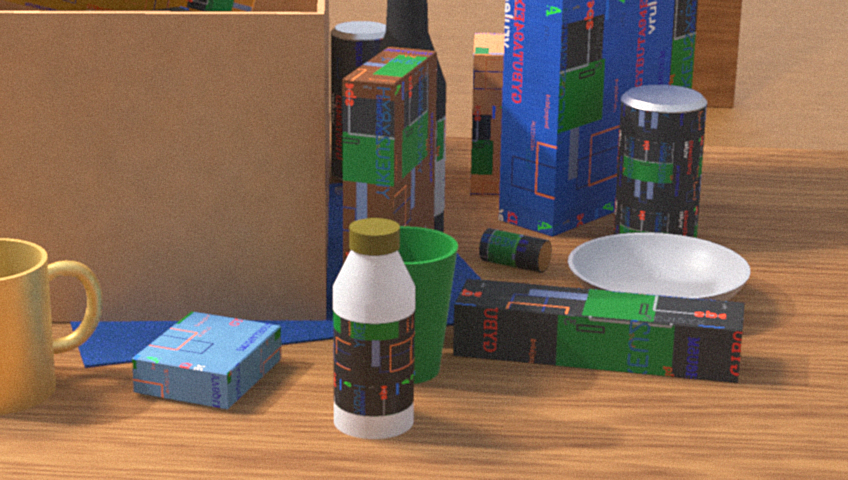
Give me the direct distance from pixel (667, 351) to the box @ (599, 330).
around 0.05 m
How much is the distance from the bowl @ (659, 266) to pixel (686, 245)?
around 0.03 m
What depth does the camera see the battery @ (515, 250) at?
around 1.30 m
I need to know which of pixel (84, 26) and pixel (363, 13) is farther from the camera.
pixel (363, 13)
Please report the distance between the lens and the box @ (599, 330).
around 1.14 m
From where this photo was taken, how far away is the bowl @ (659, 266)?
around 1.30 m
